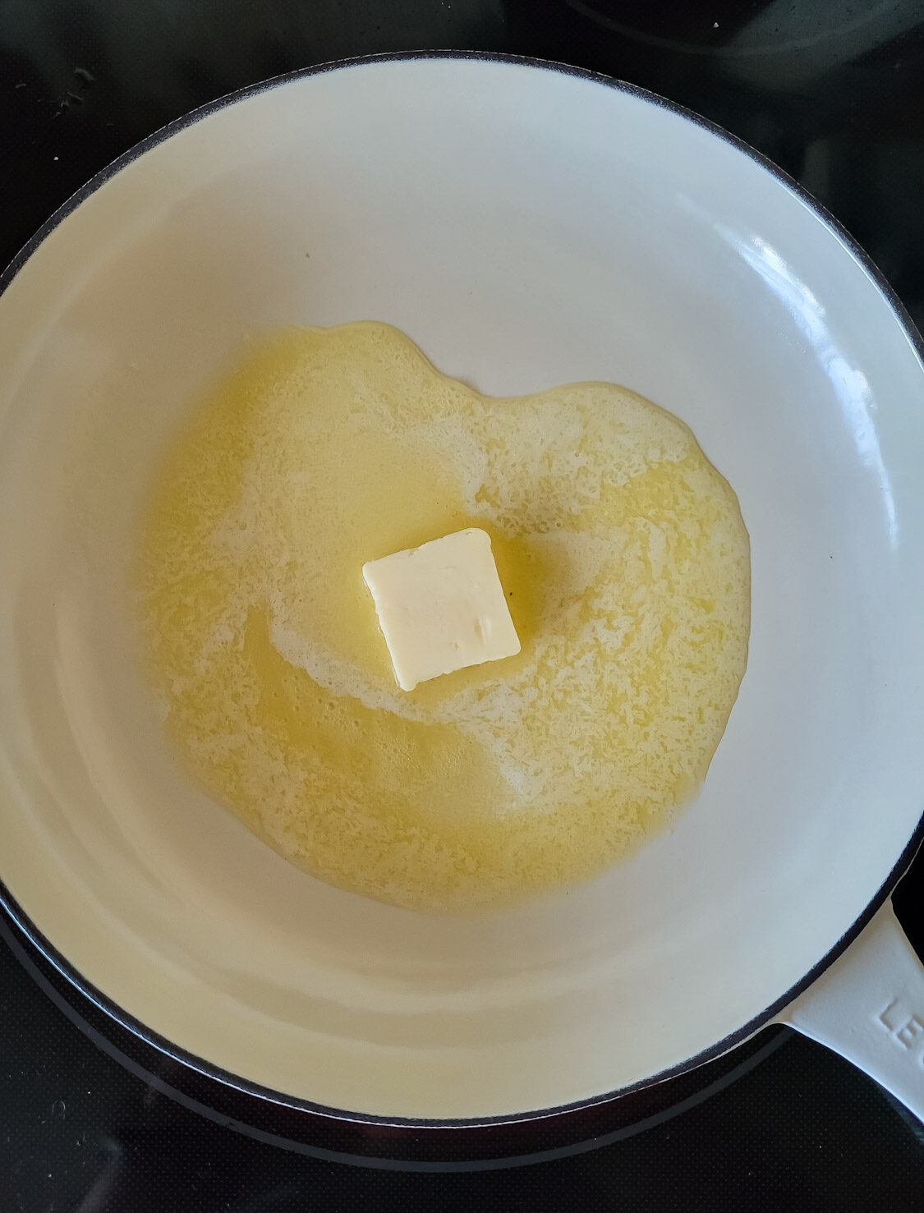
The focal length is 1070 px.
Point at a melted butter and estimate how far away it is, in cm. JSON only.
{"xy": [475, 730], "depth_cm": 27.2}
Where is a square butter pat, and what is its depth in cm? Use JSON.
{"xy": [442, 607], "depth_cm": 25.8}
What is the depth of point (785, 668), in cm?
26.7
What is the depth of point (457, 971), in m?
0.26
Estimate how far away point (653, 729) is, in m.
0.27
